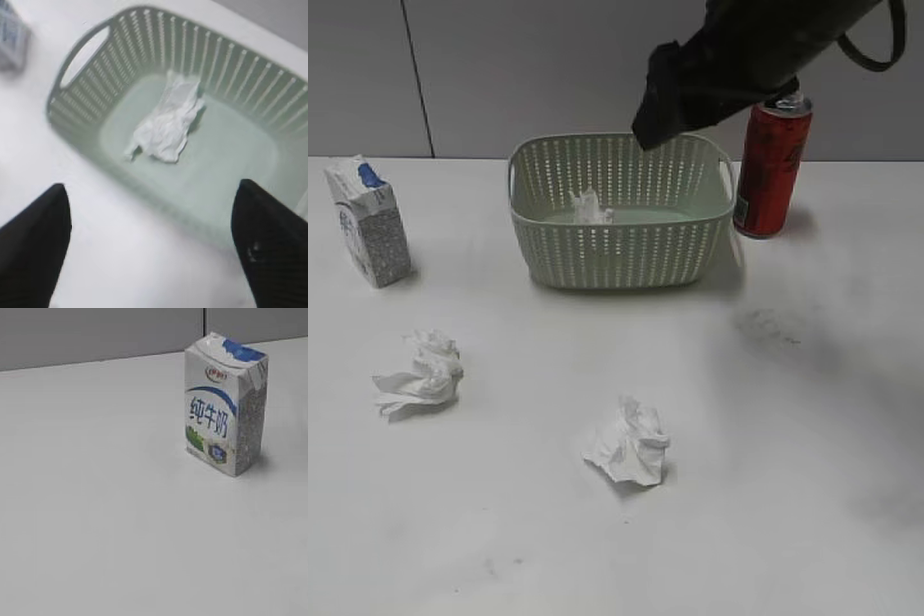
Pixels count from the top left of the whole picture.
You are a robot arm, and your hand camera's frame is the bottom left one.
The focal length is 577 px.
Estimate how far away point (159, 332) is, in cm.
66.2
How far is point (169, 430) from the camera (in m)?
0.571
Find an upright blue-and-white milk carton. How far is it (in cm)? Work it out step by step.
Pixel: (224, 404)
Endpoints: (219, 469), (228, 339)
Size in the image = √((228 − 219)² + (469 − 339)²) = 130 px
Real size ≈ 10.9 cm
Depth = focal length × real size / size in the image = 577 × 10.9 / 130 = 48.4 cm
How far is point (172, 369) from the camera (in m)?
0.654
